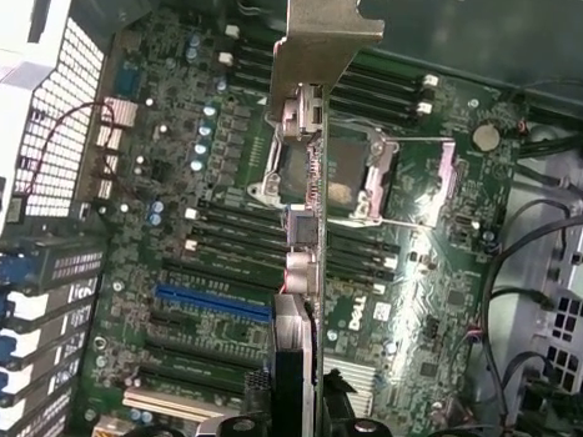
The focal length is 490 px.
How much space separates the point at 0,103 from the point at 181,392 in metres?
0.238

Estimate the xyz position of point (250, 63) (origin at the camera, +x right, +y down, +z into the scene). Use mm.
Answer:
(-31, -114, 364)

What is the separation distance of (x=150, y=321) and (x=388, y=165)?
21.0 cm

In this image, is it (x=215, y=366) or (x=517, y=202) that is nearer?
(x=215, y=366)

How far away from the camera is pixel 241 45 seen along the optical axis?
1.184ft

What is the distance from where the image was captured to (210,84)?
0.365 meters

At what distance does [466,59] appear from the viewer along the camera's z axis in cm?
35.0

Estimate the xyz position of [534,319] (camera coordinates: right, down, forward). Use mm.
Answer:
(193, 80, 392)

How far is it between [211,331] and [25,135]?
0.632 feet

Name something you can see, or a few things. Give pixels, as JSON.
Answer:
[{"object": "gpu", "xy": [300, 345]}, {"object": "bracket", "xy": [328, 25]}, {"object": "CPU socket", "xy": [335, 171]}]

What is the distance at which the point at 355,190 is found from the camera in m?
0.369

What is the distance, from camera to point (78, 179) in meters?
0.324

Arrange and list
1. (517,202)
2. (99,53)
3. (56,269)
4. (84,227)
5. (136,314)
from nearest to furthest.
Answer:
(56,269) < (99,53) < (84,227) < (136,314) < (517,202)

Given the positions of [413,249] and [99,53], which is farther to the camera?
[413,249]

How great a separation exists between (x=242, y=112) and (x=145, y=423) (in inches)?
9.56

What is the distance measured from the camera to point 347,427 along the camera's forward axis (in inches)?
4.23

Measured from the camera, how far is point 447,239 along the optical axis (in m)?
0.374

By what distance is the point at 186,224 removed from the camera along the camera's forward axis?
361 millimetres
